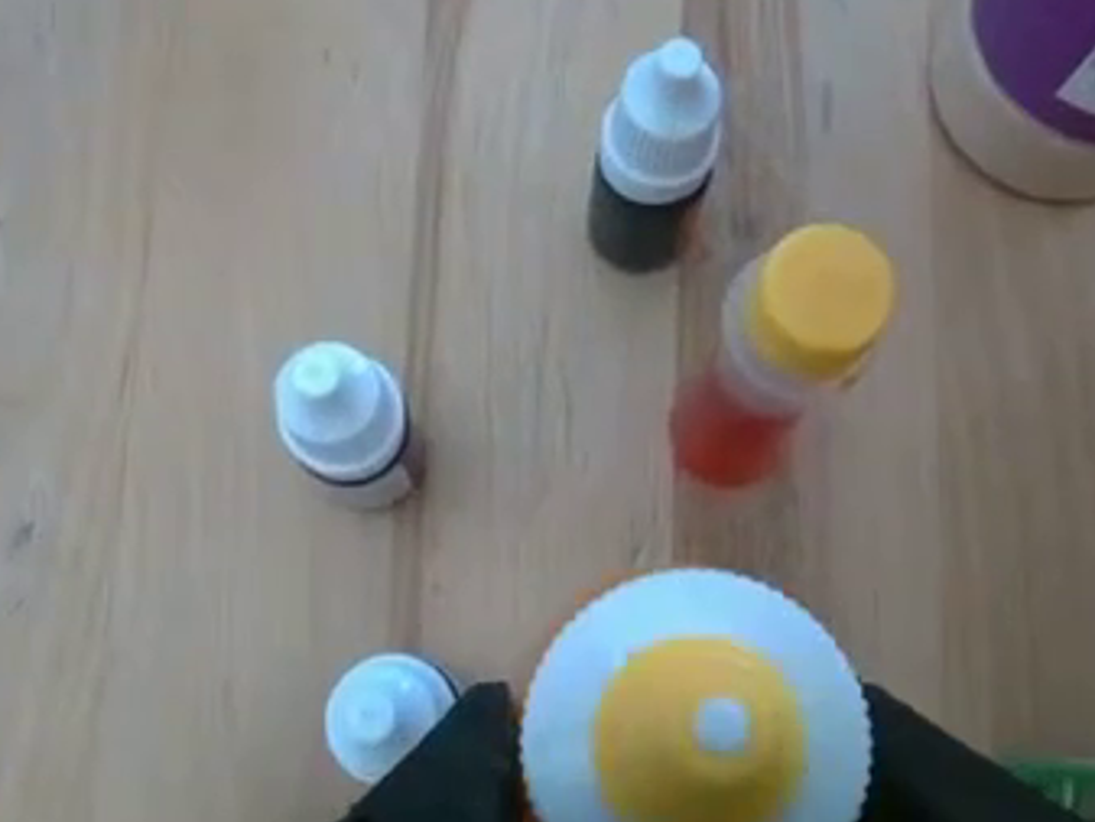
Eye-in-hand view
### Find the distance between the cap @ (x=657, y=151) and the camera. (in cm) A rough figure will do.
15 cm

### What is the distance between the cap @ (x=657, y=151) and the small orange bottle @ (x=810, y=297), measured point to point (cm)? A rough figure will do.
4 cm

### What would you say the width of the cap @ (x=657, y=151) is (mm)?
17 mm

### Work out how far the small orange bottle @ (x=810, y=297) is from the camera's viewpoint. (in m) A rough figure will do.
0.12 m

